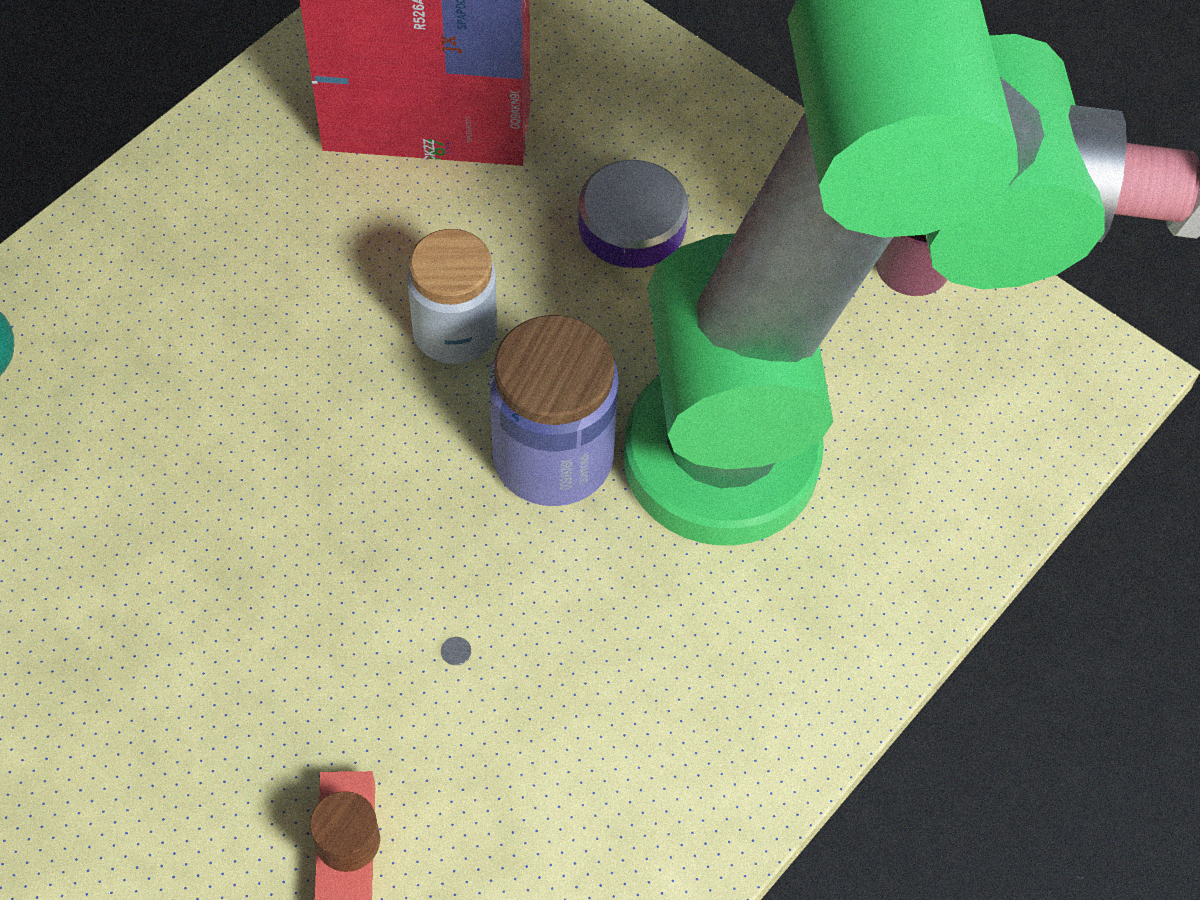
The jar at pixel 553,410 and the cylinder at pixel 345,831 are 1.0 feet apart.
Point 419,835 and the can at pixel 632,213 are 1.7 feet apart.
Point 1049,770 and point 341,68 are 3.4 feet apart.
